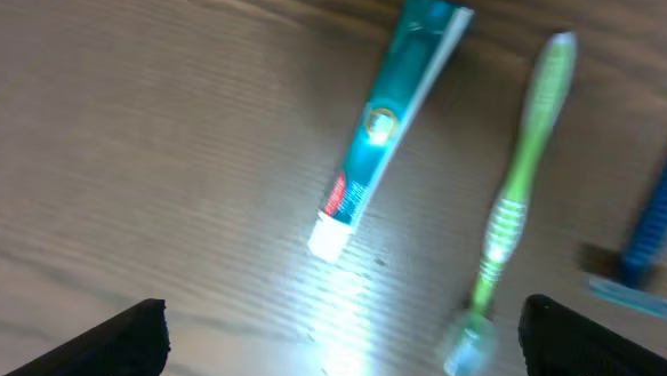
More than 17 in between the camera and pixel (552,161)? Yes or no? -> no
More than 4.9 in between the camera and pixel (543,204)? Yes or no? -> yes
More than 10 in between the camera and pixel (275,110)? Yes or no? -> no
More than 20 in between the camera and pixel (31,85)? Yes or no? -> no
More than 5 in between the camera and pixel (610,334)? Yes or no? -> no
More than 4 in between the camera and pixel (51,65)? Yes or no? -> yes
Quick sanity check: pixel (258,145) more than 6 in out from the camera? Yes or no? -> yes
